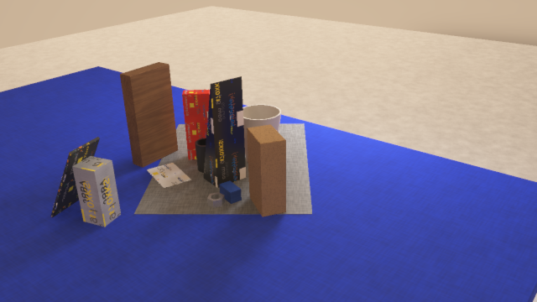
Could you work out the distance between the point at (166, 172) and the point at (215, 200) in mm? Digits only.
167

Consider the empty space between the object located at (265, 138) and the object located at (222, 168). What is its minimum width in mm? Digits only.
64

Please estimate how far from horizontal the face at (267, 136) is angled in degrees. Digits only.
0

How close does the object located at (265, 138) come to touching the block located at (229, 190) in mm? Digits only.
16

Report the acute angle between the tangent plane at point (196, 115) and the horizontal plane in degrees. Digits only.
90

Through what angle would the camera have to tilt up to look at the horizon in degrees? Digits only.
25

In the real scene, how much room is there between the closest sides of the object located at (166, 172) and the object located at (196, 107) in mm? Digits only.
30

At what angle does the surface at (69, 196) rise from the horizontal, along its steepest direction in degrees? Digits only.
61

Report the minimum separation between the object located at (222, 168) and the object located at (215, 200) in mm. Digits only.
39

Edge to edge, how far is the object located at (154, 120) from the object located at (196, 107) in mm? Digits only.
34

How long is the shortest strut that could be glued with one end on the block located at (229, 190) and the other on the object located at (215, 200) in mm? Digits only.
5

